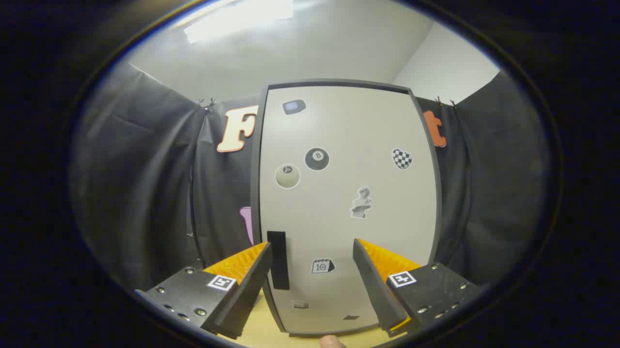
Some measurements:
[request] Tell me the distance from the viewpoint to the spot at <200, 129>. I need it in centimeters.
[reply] 71.9
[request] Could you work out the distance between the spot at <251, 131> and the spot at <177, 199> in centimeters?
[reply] 57.6
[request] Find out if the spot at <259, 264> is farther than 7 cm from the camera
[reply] yes
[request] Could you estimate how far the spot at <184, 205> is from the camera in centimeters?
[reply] 64.3
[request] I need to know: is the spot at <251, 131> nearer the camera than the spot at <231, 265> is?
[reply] no
